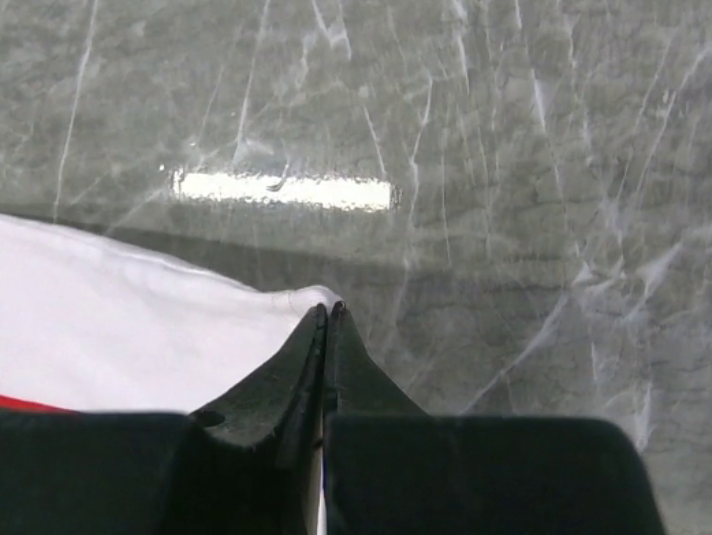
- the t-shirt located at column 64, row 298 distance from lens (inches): 13
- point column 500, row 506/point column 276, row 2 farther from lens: point column 276, row 2
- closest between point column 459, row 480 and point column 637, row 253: point column 459, row 480
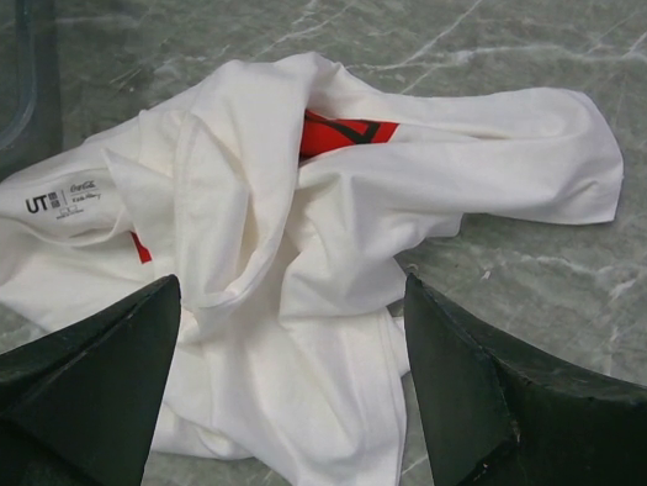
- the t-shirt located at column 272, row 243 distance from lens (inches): 12
